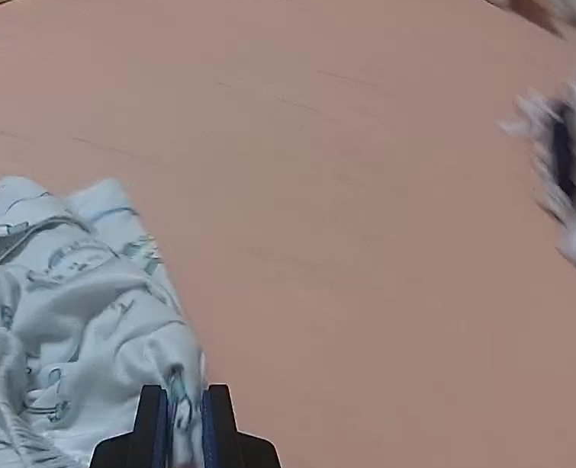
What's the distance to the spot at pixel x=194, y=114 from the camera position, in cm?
32.8 centimeters
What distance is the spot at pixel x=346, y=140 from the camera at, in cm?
33.2 centimeters
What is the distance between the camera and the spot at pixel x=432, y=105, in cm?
37.4 centimeters
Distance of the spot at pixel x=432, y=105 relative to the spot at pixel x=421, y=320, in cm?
20.1 centimeters
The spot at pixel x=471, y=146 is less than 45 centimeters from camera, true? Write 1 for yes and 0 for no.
1
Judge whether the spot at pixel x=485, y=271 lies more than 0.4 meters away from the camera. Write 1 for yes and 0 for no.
0
